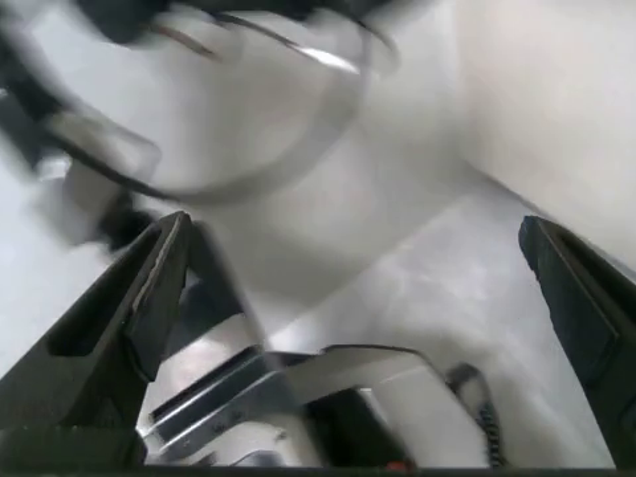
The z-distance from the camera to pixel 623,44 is 46cm.
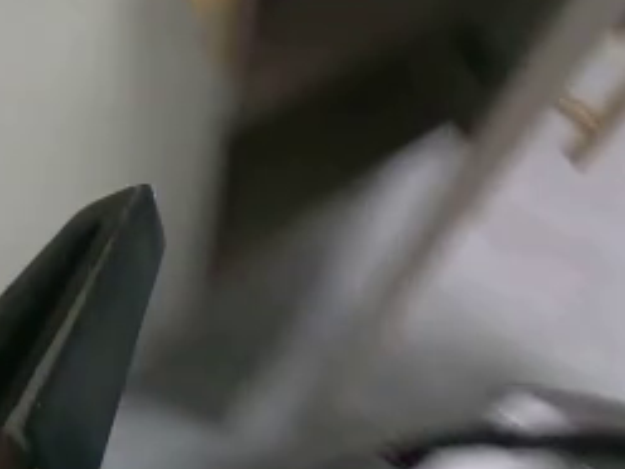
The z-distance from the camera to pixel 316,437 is 89cm.
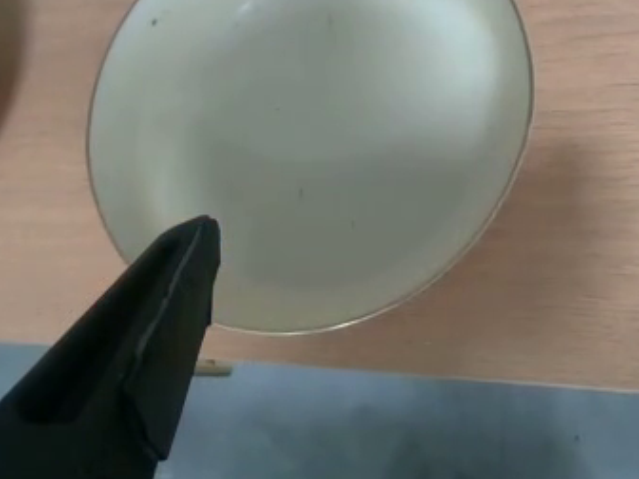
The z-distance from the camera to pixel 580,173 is 20cm.
